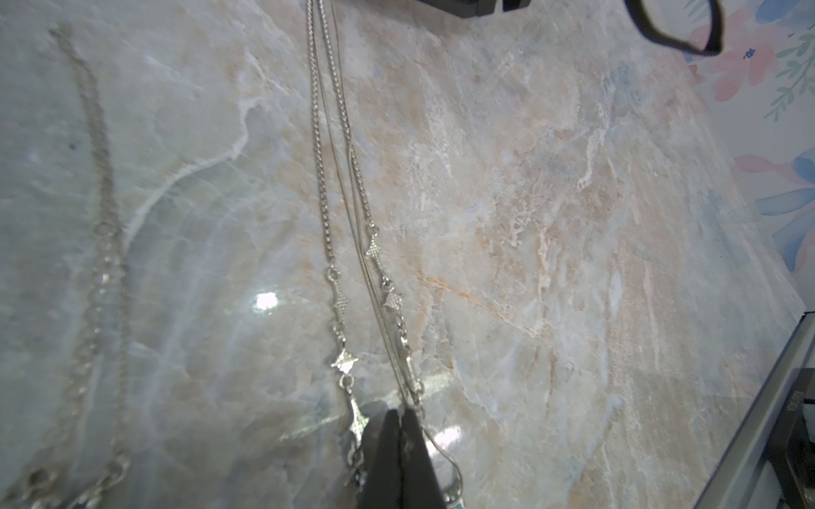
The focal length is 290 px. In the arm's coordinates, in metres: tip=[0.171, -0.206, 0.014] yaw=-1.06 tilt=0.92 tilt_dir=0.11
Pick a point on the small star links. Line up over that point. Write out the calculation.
Small star links: at (340, 303)
Where the gripper would land: (394, 417)
Gap right in the image: about -0.022 m
Gap up in the image: about 0.036 m
Image right, in the arm's axes = (cos(yaw), sin(yaw)) = (cos(-1.06), sin(-1.06)) = (0.489, -0.872)
Image up, in the arm's axes = (-sin(yaw), cos(yaw)) = (0.872, 0.489)
Move = gap right * image right + gap up * image up = -0.022 * (0.489, -0.872) + 0.036 * (0.872, 0.489) = (0.021, 0.037) m
Goal = tip + move = (0.171, -0.206) + (0.021, 0.037) = (0.192, -0.169) m
Length of the move = sqrt(0.021^2 + 0.037^2) = 0.043 m
Lined up already (within 0.02 m)? 0.043 >= 0.02, so no
